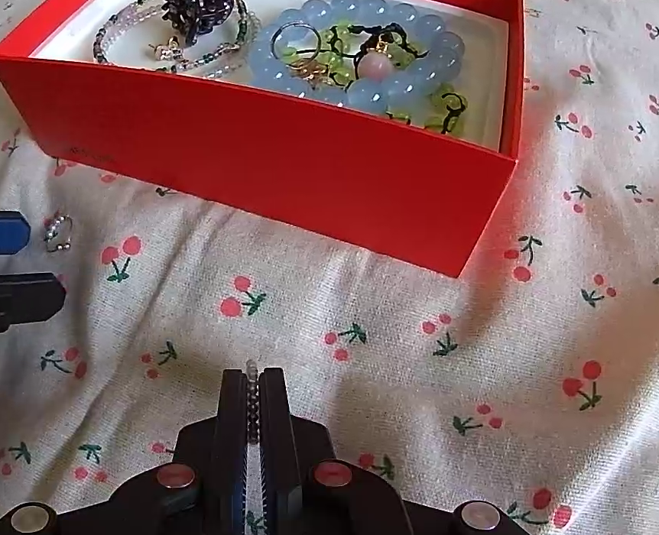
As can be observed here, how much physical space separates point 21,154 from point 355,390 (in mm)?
166

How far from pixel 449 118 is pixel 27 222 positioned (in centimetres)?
15.7

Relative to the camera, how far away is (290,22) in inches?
5.89

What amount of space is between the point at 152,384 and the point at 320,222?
0.07 m

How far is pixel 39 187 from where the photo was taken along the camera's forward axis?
16.7 centimetres

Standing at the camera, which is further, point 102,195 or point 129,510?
point 102,195

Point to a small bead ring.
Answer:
(251, 398)

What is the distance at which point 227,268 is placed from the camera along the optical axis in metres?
0.15

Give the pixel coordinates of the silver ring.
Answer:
(60,231)

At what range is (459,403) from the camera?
13.0 cm

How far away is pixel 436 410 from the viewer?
0.13 metres

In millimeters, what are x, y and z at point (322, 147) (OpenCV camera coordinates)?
(-1, -31, 119)

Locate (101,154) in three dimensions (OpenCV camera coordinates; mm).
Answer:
(-85, -43, 159)

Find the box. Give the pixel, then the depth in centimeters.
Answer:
[253,138], 12.5 centimeters

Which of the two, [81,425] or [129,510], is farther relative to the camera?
[81,425]

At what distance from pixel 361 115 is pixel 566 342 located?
93 millimetres

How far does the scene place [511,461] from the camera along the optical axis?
0.372ft

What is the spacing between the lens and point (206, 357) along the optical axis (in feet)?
0.45

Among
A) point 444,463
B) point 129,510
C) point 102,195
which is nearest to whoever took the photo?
point 129,510

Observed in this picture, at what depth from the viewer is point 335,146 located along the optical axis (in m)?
0.12
